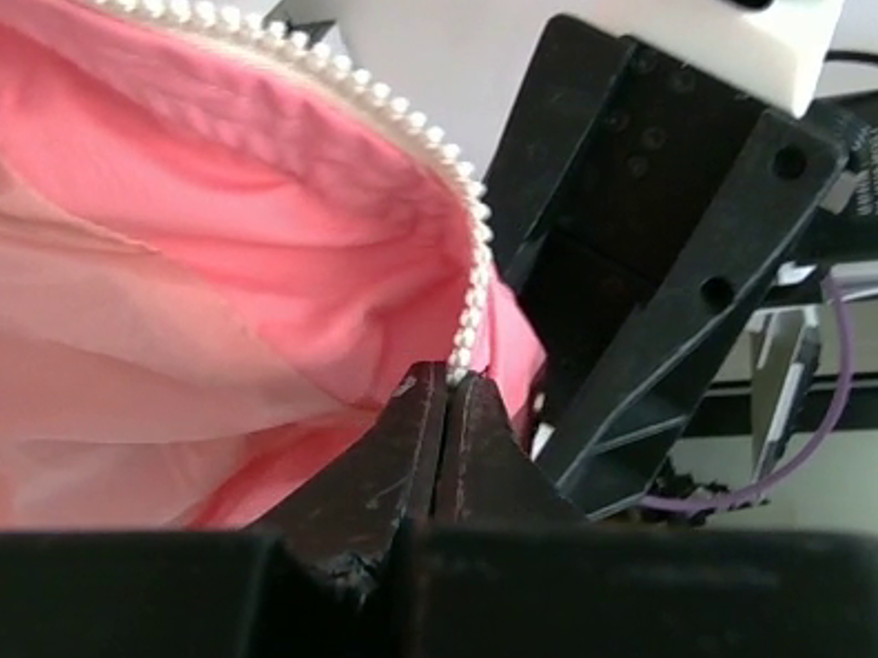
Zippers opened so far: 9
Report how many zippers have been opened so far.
9 zippers

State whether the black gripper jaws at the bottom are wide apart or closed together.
The gripper jaws are closed together.

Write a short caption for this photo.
Gripper holding the zipper edge of pink fabric

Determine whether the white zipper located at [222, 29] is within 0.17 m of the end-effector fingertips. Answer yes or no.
yes

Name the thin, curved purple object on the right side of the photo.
a purple cable

